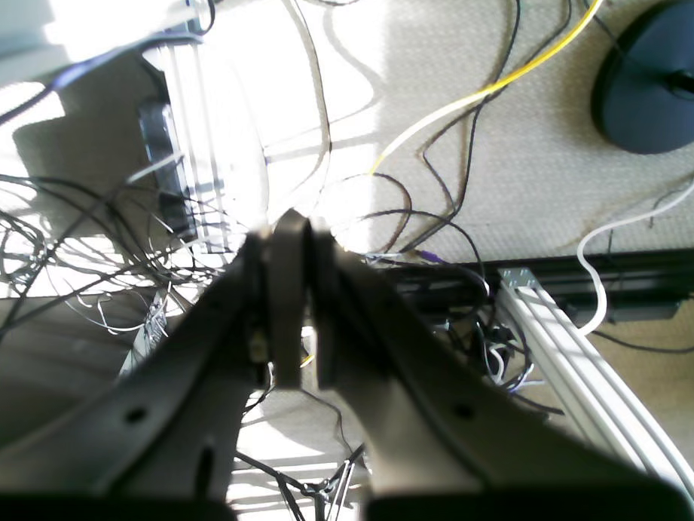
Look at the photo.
[request] Tell me the distance from the viewpoint to the surface at (497, 152).
(A) 71.1cm
(B) 126.7cm
[reply] (A) 71.1cm
[request] Tell me the distance from the camera to the surface at (539, 298).
(A) 77.1cm
(B) 118.5cm
[reply] (A) 77.1cm
[request] Estimate the extra distance from the camera to the surface at (403, 112) compared with the surface at (498, 497).
(A) 118.0cm
(B) 17.0cm
(C) 32.4cm
(D) 61.9cm
[reply] (D) 61.9cm
[request] Can you tell how far the surface at (334, 329) is from the camera?
(A) 9.3cm
(B) 5.1cm
[reply] (A) 9.3cm
[request] Tell me how far into the scene the surface at (13, 29) sits, measured from the camera.
(A) 34.8cm
(B) 145.7cm
(C) 71.2cm
(D) 17.0cm
[reply] (D) 17.0cm
[request] How far off is the surface at (542, 21) from whoever took this picture?
(A) 26.5cm
(B) 60.8cm
(C) 40.1cm
(D) 17.5cm
[reply] (B) 60.8cm
[request] How much is the distance from the surface at (403, 112) to the surface at (542, 21)?
(A) 21.6cm
(B) 36.1cm
[reply] (A) 21.6cm
